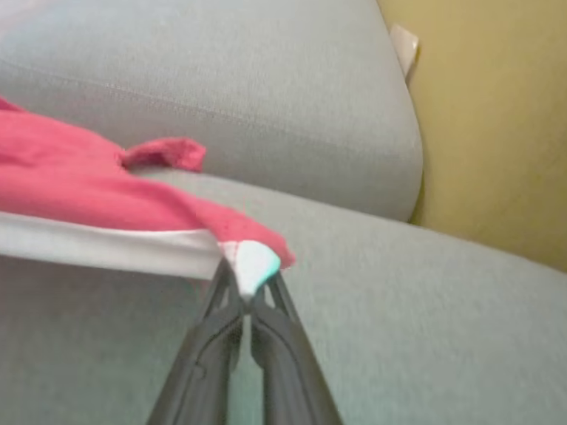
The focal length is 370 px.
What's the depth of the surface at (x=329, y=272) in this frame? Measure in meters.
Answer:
0.223
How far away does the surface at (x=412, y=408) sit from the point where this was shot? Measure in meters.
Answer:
0.170
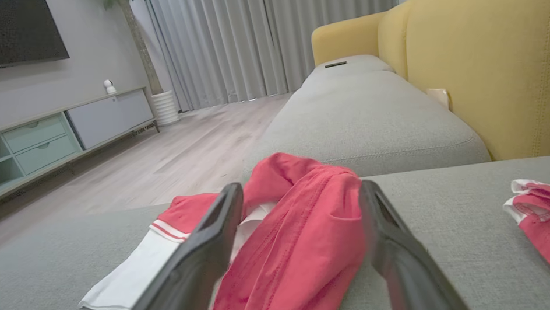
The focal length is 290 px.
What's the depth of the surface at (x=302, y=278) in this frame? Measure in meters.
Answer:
0.203
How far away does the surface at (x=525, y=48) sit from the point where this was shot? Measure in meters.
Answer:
0.446
